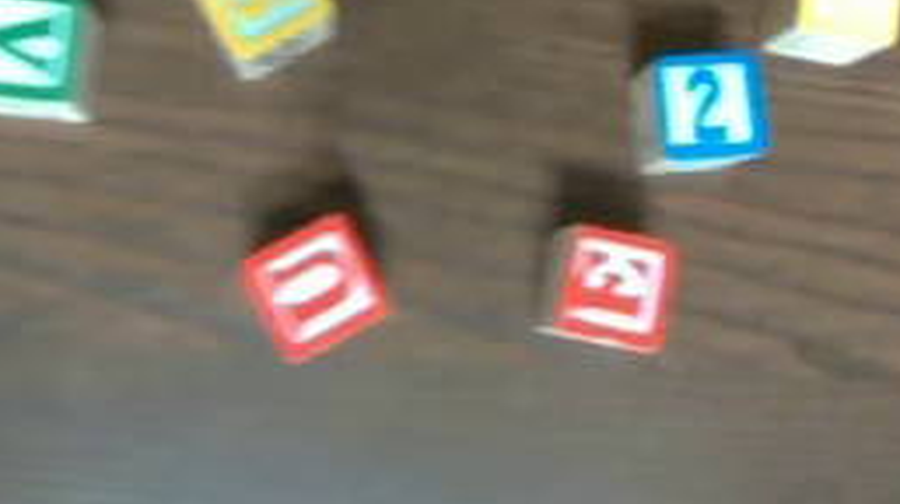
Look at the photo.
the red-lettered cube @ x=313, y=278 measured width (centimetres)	3.2
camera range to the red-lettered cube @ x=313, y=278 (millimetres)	300
